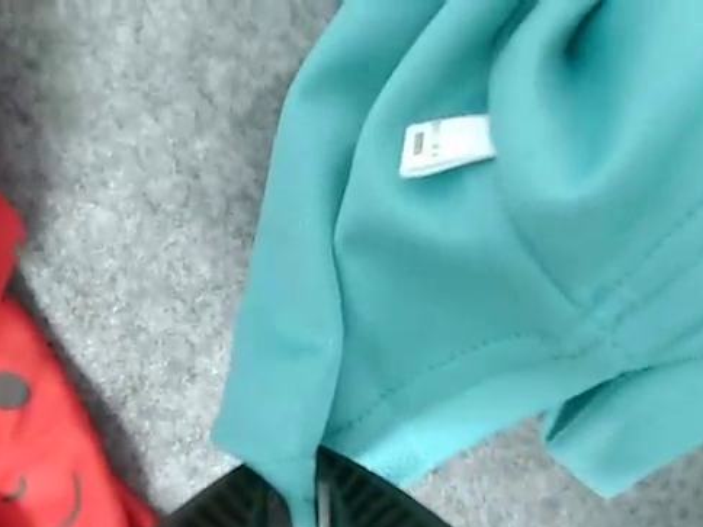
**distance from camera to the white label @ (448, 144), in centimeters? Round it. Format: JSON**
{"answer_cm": 13}

